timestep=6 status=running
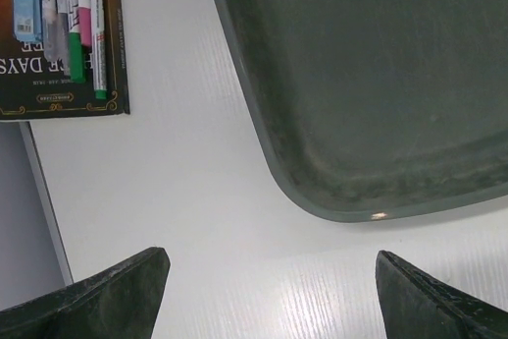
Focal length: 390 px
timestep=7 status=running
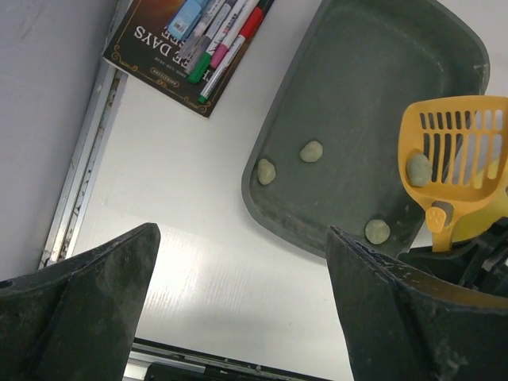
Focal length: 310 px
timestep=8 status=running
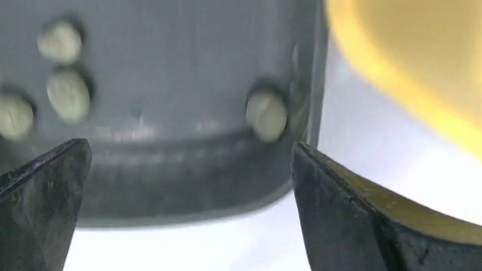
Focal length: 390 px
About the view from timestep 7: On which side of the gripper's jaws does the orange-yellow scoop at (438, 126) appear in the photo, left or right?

right

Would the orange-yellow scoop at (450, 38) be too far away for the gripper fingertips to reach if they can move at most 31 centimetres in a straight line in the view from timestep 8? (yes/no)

no

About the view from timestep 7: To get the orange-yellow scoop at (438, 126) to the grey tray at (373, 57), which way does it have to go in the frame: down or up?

up

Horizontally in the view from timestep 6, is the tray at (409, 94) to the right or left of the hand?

right

